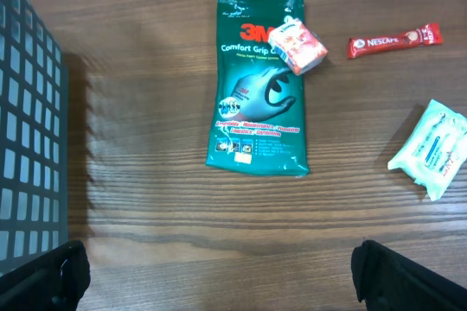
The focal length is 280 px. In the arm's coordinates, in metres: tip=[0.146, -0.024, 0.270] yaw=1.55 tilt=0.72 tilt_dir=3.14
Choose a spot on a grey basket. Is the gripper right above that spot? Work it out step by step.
Grey basket: at (8, 76)
Spot straight below the gripper: (226, 238)
Error right in the picture ≈ -0.208 m
Error up in the picture ≈ 0.149 m
Picture right, in the arm's axes = (cos(yaw), sin(yaw)) = (cos(1.55), sin(1.55)) = (0.021, 1.000)
Picture up, in the arm's axes = (-sin(yaw), cos(yaw)) = (-1.000, 0.021)
Move = error right × picture right + error up × picture up = -0.208 × (0.021, 1.000) + 0.149 × (-1.000, 0.021) = (-0.153, -0.205) m
New position = tip + move = (0.146, -0.024) + (-0.153, -0.205) = (-0.007, -0.229) m
Length of the move = √((-0.153)² + (-0.205)²) = 0.256 m
Lined up (within 0.02 m)? 0.256 ≥ 0.02, so no
